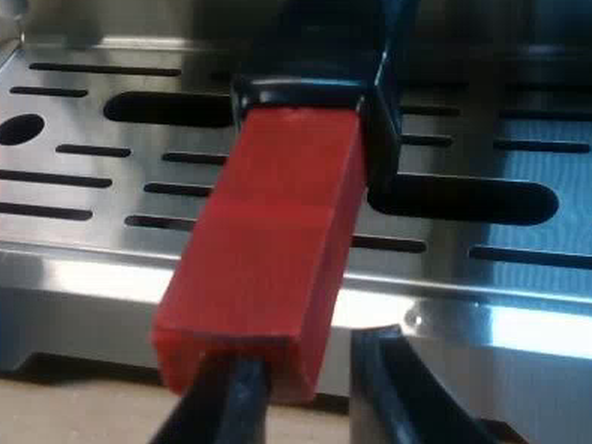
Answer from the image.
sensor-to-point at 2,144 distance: 0.343 m.
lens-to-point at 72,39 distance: 0.378 m.
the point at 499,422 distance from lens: 0.269 m.
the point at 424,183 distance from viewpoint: 0.287 m.
